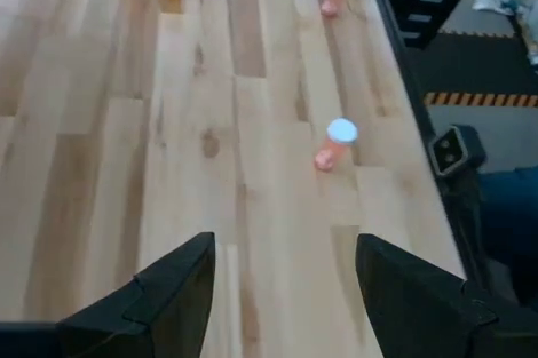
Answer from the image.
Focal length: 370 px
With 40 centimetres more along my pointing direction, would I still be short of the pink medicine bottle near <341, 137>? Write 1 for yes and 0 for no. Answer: 0
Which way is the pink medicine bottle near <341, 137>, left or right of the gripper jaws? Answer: Right.
